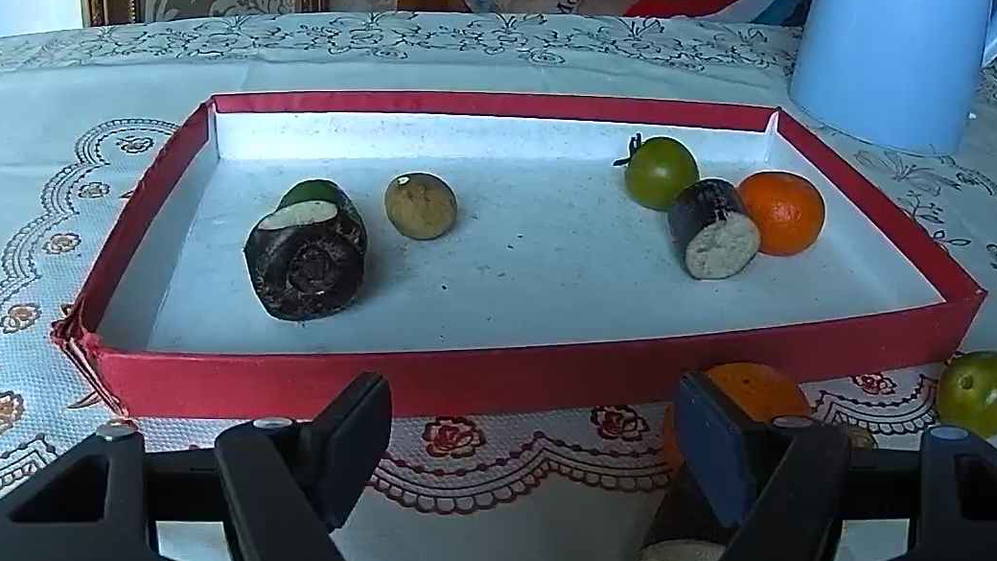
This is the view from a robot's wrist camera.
If the brown fruit near (419, 205)'s image x-coordinate (increasing rightward) were mistakenly reported using the orange near (782, 211)'s, would the value be too small or too large?
too large
With a horizontal ruler's zero at the left edge of the photo, which has the smaller reading, the orange near (782, 211) or the brown fruit near (419, 205)?
the brown fruit
